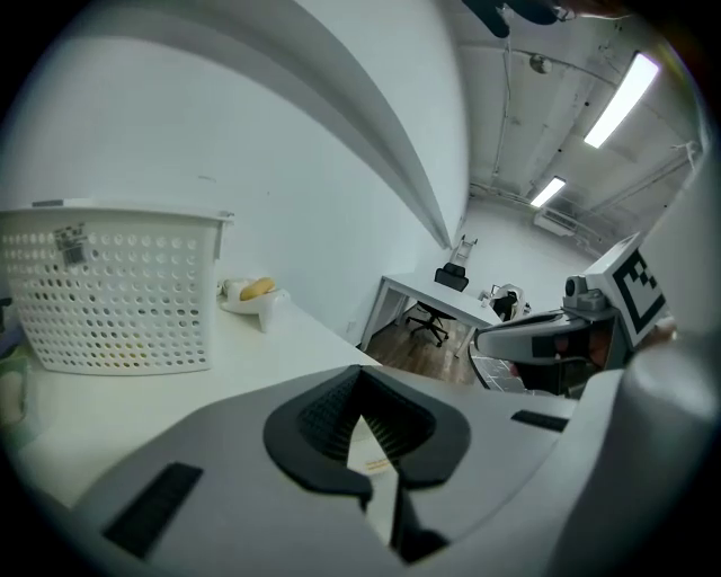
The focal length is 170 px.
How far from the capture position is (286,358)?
27.1 centimetres

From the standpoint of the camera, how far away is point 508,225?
134.29 inches

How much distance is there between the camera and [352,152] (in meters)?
0.602

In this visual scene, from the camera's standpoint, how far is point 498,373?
0.457 meters

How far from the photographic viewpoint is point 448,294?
1452mm

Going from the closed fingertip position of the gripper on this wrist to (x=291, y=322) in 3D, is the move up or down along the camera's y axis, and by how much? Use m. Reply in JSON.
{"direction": "down", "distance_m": 0.043}

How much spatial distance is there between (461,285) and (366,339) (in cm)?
171.5

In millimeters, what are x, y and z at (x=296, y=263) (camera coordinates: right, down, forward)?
(-233, -71, 611)

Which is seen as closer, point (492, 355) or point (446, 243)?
point (492, 355)

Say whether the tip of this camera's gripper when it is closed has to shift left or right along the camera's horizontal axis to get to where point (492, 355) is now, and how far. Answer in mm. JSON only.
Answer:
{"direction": "right", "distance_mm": 123}

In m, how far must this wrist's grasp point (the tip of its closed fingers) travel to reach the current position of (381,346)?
1.672

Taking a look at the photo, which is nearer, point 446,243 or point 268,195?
point 268,195

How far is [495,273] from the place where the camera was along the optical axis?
3.636m

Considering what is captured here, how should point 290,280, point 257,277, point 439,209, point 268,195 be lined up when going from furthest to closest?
point 439,209
point 290,280
point 257,277
point 268,195

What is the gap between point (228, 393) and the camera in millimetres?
169

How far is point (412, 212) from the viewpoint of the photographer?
4.502 feet

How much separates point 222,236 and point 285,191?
0.407m

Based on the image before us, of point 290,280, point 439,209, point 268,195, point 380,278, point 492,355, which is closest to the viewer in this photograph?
point 492,355

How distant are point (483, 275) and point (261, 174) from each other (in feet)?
15.972

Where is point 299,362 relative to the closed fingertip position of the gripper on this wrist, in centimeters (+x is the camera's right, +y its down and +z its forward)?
(-11.4, 8.9, 16.5)

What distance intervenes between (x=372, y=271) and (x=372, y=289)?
0.170 meters

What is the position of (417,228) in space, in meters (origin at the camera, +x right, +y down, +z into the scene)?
(0.584, -0.542, 1.615)

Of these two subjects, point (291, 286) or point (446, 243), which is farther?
point (446, 243)

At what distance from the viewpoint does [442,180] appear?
4.029 feet

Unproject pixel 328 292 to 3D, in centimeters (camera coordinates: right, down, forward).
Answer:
(-15.4, 5.2, 83.6)

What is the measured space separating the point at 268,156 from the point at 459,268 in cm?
268.2

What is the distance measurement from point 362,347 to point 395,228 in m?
1.062
